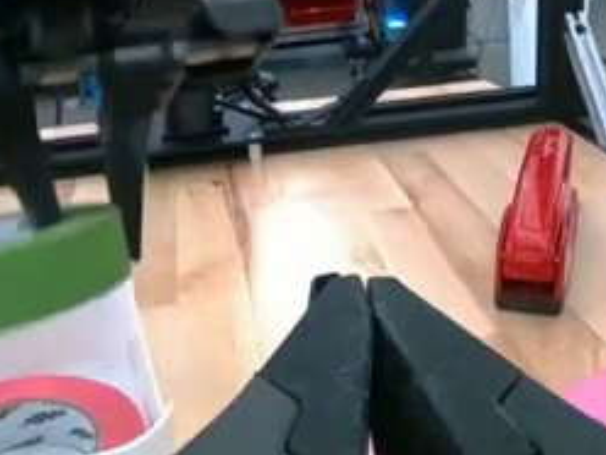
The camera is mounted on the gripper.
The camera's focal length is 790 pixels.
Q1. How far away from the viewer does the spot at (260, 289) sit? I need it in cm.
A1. Close to 51.5 centimetres.

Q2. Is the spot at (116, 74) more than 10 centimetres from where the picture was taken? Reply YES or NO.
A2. YES

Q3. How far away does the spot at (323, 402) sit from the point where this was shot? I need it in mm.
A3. Somewhere near 71 millimetres.

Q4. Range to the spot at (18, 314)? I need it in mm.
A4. It's about 241 millimetres away.

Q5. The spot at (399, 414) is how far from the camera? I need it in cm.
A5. That's 8.1 centimetres.

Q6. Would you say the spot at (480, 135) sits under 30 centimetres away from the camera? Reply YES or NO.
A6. NO

